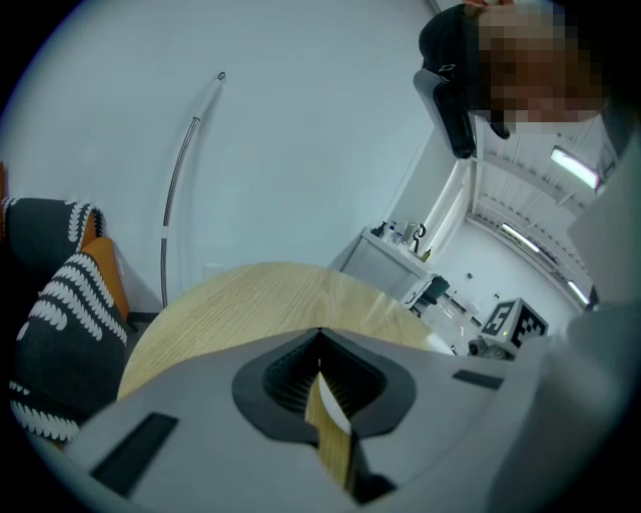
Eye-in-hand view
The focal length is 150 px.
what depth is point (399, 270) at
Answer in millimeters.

804 millimeters.

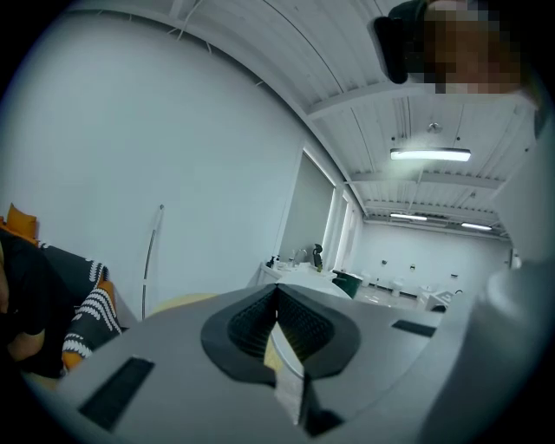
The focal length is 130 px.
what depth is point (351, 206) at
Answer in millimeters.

3003 millimeters.

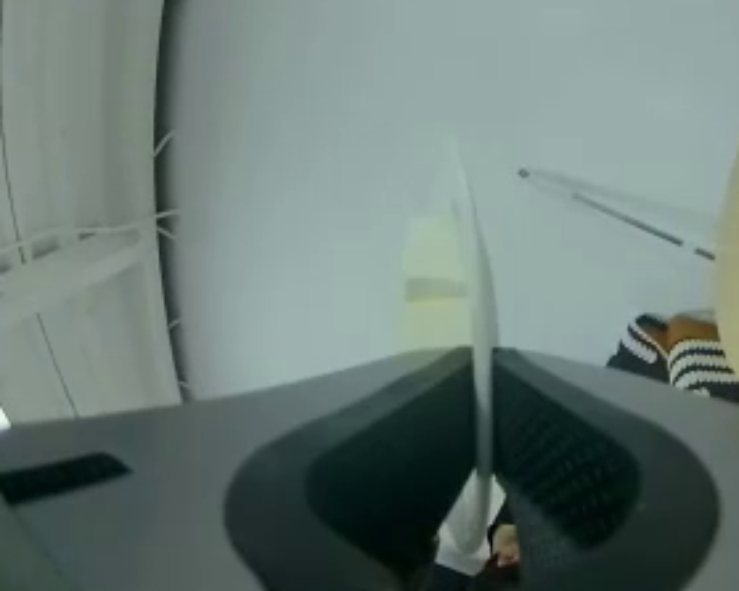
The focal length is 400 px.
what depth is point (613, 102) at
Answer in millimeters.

760 millimeters.

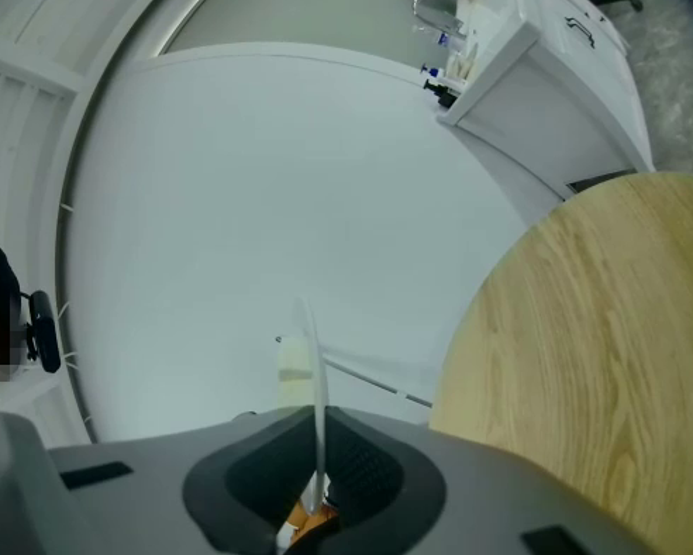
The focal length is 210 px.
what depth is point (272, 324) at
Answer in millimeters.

752 millimeters.

